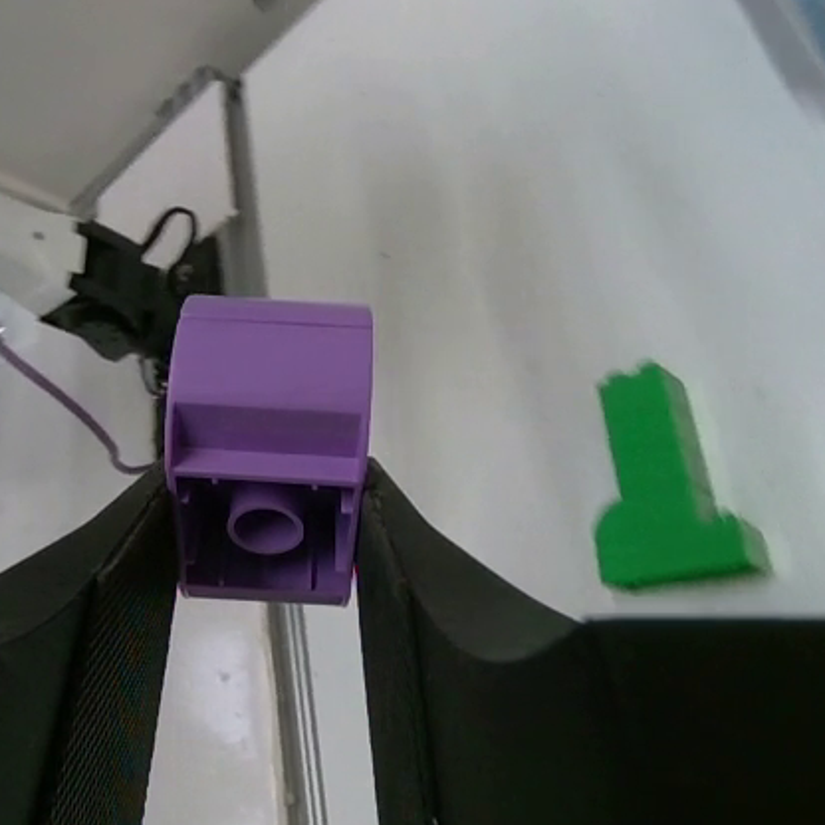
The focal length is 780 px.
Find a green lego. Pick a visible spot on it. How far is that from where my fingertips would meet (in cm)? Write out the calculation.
Where the fingertips would meet: pixel (271, 473), depth ~ 14.9 cm
Green lego: pixel (661, 496), depth ~ 34.6 cm
Ahead = object depth - fingertip depth = 34.6 - 14.9 = 19.7 cm
Right of the fingertips ~ 16.6 cm
Down from the fingertips ~ 3.3 cm
Total distance = sqrt(ahead**2 + right**2 + down**2) = sqrt(19.7**2 + 16.6**2 + 3.3**2) = 26.0 cm
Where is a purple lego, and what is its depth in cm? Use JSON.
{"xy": [268, 377], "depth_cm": 12.1}
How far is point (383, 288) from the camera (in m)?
0.56
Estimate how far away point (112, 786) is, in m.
0.09
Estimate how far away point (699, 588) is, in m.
0.35
